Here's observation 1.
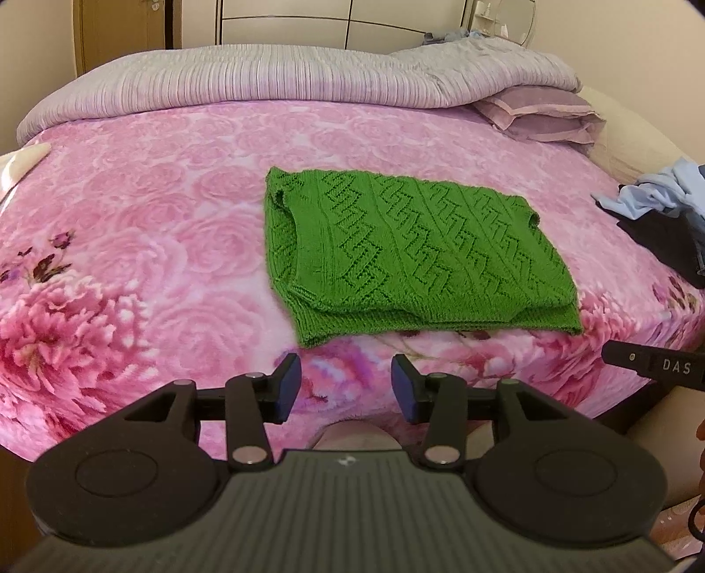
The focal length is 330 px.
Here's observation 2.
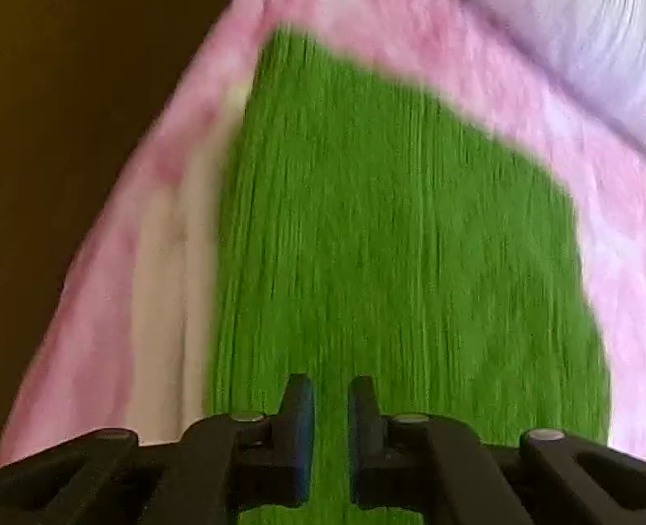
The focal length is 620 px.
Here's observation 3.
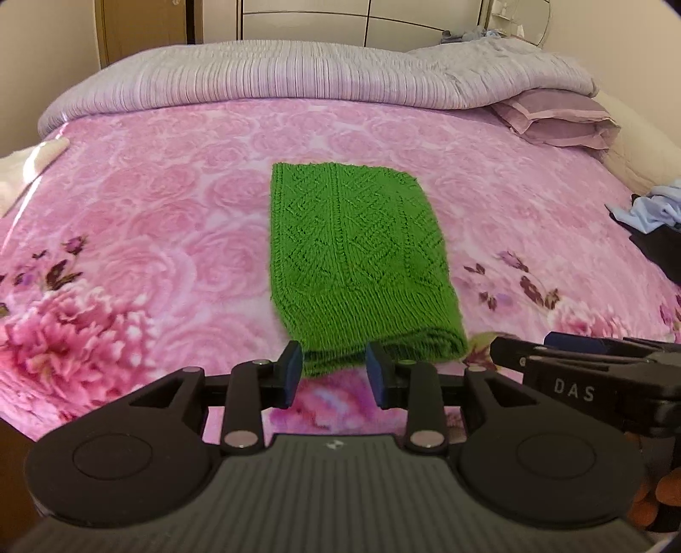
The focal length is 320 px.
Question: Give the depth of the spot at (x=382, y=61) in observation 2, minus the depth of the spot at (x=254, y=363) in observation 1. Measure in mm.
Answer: 169 mm

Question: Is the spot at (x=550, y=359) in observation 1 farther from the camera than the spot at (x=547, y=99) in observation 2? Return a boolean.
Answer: False

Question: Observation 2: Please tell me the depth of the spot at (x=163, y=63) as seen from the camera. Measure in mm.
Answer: 1105 mm

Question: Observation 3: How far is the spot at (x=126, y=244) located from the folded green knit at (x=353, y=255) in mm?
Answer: 295 mm

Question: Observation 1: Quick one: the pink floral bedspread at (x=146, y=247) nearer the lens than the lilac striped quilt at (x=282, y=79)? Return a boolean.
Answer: True

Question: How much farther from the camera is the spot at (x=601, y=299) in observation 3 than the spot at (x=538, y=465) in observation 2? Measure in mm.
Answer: 260 mm

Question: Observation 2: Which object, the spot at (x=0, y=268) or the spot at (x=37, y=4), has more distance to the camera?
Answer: The spot at (x=37, y=4)

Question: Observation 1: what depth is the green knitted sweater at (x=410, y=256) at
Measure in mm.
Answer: 333 mm

